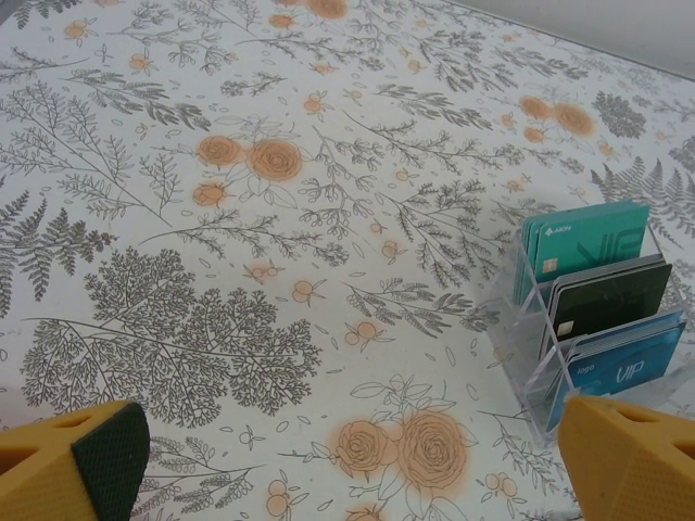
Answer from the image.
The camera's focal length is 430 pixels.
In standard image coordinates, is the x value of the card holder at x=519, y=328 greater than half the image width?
yes
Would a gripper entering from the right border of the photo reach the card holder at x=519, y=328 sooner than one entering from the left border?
yes
